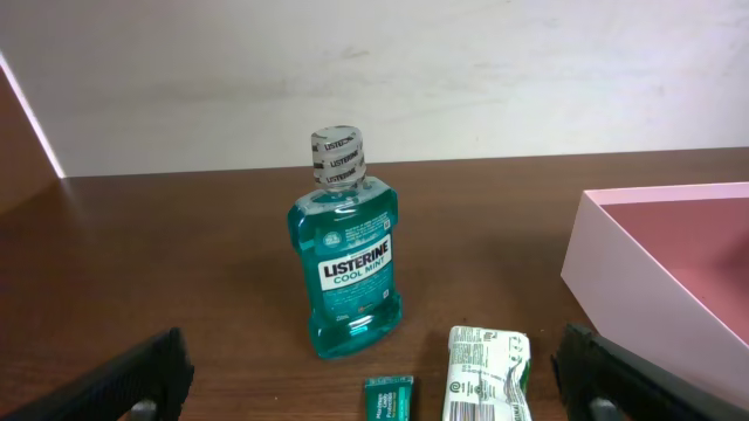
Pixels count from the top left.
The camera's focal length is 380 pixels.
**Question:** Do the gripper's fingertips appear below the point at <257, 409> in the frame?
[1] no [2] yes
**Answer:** [1]

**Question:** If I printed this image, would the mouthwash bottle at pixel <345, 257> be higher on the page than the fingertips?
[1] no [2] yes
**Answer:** [2]

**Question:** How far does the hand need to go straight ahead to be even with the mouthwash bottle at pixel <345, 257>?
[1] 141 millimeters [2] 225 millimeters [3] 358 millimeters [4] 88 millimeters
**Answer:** [1]

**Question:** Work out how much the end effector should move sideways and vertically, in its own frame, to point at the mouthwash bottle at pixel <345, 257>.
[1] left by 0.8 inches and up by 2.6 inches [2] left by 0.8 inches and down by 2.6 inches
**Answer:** [2]

